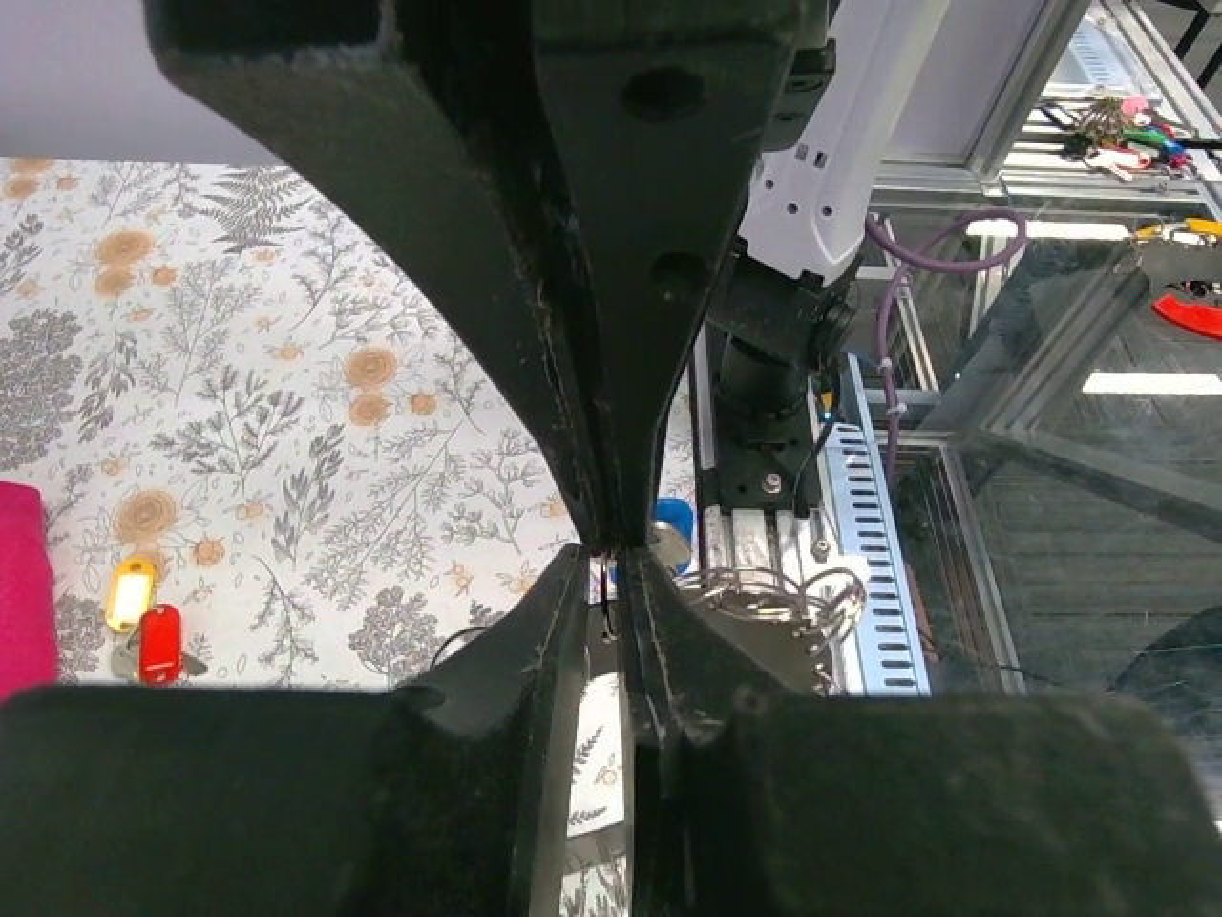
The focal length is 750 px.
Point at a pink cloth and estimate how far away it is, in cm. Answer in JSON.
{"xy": [35, 621], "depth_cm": 43.1}
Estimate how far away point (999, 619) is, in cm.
46.8
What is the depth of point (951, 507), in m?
0.513
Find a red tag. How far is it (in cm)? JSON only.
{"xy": [163, 621], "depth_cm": 43.7}
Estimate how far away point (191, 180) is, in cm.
67.9
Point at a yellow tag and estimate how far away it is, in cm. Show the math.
Pixel: (134, 583)
Opposite edges: (124, 633), (139, 557)
Size in the image = sqrt((139 - 124)^2 + (633 - 557)^2) = 77 px
Actual size: about 4.9 cm
Depth = focal length * actual size / size in the image = 750 * 4.9 / 77 = 47.7 cm
